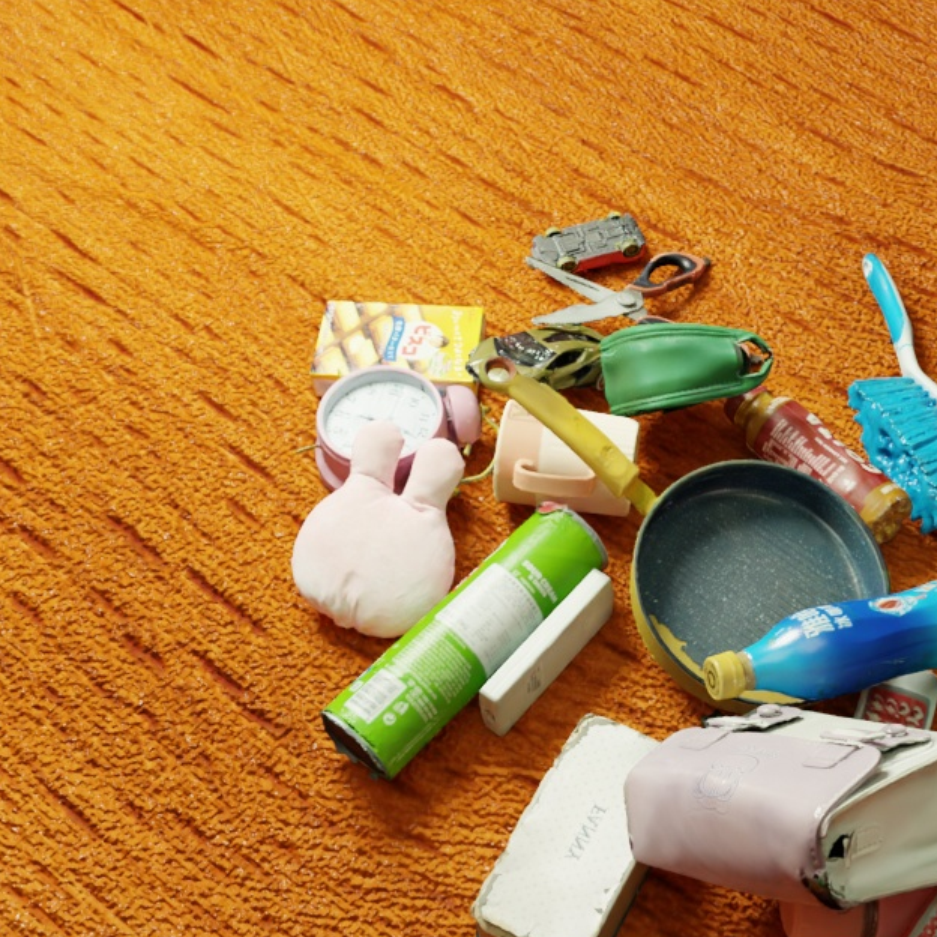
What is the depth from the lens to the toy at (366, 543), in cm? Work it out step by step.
Edges: (433, 437), (367, 636)
Physical span across the line of sight ≈ 15.8 cm
Apparent span = √((433 - 367)² + (636 - 437)²) = 210 px
Focal length ≈ 1380 px
Distance from the camera = focal length · physical span / apparent span = 1380 · 15.8 / 210 = 103.8 cm
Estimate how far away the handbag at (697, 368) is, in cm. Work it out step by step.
Edges: (602, 375), (770, 348)
Physical span across the line of sight ≈ 13.8 cm
Apparent span = √((770 - 602)² + (375 - 348)²) = 170 px
Distance from the camera = focal length · physical span / apparent span = 1380 · 13.8 / 170 = 112.0 cm
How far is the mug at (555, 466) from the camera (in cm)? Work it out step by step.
Edges: (495, 441), (634, 459)
Physical span across the line of sight ≈ 11.0 cm
Apparent span = √((634 - 495)² + (459 - 441)²) = 140 px
Distance from the camera = focal length · physical span / apparent span = 1380 · 11.0 / 140 = 108.4 cm
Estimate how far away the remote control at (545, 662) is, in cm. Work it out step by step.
Edges: (611, 582), (483, 721)
Physical span across the line of sight ≈ 13.8 cm
Apparent span = √((611 - 483)² + (721 - 582)²) = 189 px
Distance from the camera = focal length · physical span / apparent span = 1380 · 13.8 / 189 = 100.8 cm
